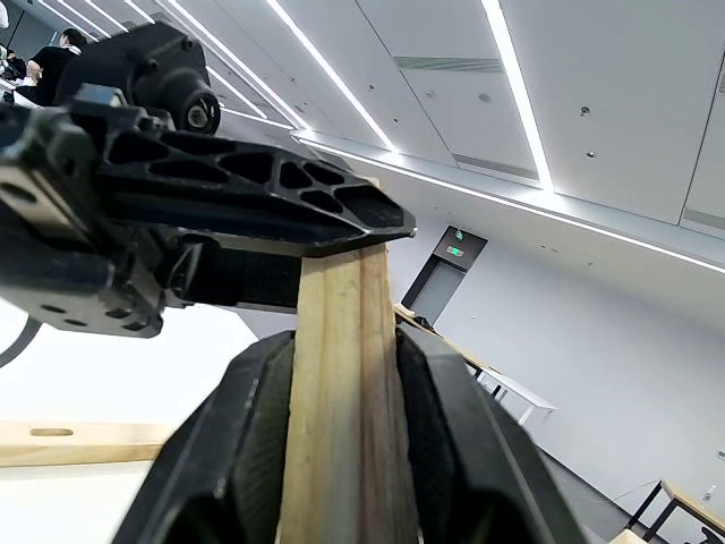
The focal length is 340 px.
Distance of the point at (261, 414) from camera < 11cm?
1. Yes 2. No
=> 1.
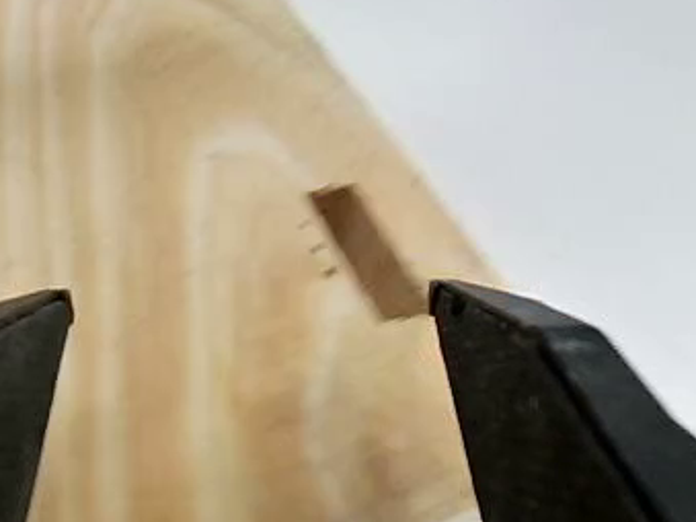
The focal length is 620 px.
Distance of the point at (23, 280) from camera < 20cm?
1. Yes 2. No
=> 1.
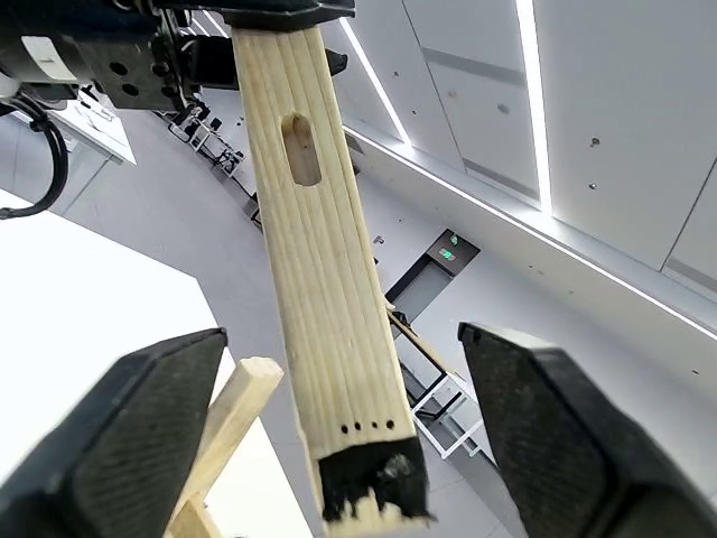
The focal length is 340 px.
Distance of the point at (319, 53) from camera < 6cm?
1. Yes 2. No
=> 2.
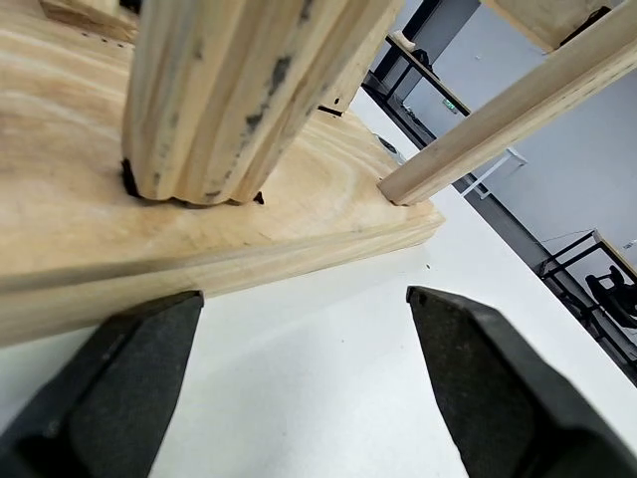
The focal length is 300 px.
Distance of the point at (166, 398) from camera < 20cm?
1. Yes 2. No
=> 1.
